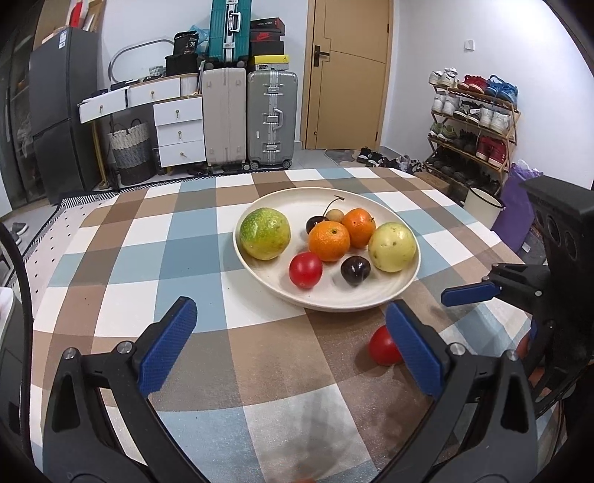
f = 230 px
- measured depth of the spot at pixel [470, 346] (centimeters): 14
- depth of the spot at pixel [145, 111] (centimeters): 148
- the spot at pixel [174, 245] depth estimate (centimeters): 24
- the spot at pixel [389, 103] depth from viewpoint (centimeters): 202
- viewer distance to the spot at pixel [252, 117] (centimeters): 143
